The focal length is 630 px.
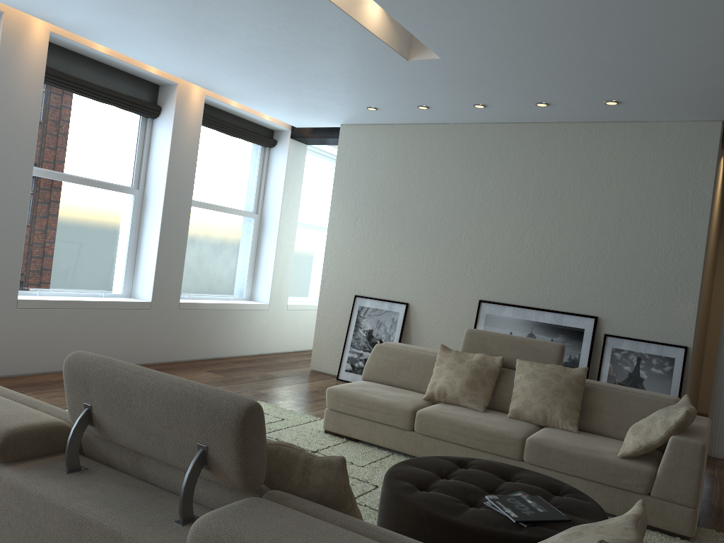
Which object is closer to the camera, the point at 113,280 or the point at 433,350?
the point at 433,350

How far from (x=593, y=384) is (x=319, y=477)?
133 inches

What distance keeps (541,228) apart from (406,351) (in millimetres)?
2071

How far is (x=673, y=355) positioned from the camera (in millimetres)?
5564

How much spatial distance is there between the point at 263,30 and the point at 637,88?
2.95m

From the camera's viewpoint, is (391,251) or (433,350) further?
(391,251)

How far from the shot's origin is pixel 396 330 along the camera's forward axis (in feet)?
22.8

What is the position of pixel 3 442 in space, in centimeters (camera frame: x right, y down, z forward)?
(-110, 53, 192)

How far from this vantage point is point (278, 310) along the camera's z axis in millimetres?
8526

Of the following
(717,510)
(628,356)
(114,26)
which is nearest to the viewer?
(717,510)

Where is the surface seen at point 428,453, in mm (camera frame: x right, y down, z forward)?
(465, 1268, 4366)

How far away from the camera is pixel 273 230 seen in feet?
27.5

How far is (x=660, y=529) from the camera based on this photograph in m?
3.63

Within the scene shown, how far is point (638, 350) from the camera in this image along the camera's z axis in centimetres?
571

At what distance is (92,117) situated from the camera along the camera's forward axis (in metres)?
6.23

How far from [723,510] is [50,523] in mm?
4254

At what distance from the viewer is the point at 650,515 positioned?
3638 mm

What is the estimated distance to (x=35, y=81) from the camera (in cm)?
533

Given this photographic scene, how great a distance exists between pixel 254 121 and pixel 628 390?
5579 millimetres

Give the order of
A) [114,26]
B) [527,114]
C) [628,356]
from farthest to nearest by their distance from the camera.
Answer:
1. [527,114]
2. [628,356]
3. [114,26]

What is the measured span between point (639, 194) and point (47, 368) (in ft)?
18.6

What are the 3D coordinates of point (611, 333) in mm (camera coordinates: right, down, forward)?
(2334, 579, 5871)

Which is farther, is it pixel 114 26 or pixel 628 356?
pixel 628 356
